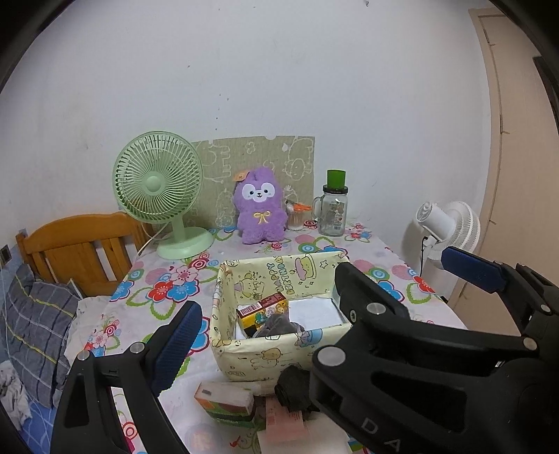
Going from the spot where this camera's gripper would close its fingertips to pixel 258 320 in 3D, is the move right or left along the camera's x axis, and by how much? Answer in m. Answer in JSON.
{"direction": "left", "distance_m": 0.033}

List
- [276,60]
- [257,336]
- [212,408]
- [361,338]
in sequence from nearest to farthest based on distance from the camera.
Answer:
[361,338] → [212,408] → [257,336] → [276,60]

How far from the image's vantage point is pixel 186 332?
9.1 cm

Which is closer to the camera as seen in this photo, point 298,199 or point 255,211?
point 255,211

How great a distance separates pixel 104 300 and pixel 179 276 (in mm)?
304

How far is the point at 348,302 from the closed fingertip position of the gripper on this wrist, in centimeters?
5.4

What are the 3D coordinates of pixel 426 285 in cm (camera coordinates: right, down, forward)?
(32.4, 9.2, 39.5)

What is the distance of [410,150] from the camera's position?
66.9cm

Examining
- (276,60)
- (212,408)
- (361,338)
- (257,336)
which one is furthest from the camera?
(276,60)

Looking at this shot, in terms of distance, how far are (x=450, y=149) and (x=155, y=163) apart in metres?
1.106

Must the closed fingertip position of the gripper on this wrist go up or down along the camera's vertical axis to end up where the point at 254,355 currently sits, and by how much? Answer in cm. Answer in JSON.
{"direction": "down", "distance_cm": 7.8}

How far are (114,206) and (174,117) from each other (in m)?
0.366

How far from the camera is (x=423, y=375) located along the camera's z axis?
0.128ft

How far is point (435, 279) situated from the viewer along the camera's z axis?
1060 mm

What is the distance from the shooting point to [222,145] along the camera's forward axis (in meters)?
0.579

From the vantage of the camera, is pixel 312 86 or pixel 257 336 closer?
pixel 257 336

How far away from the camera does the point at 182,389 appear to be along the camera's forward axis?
0.217 metres

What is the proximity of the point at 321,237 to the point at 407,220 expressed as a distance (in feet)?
1.578

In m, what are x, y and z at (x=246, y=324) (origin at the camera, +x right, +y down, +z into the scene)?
(-0.048, 0.110, 0.279)

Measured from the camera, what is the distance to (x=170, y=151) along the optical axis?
373 mm

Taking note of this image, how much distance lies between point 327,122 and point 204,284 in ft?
1.920

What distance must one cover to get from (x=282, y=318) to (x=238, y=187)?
429 millimetres

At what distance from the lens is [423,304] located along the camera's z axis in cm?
34.5

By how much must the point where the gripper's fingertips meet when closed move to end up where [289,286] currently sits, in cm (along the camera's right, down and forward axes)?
(1.2, 3.4, 21.7)

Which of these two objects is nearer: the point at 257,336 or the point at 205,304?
the point at 257,336

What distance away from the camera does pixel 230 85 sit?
0.493 metres

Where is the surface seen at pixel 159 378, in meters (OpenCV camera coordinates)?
(-0.048, 0.053, 0.062)
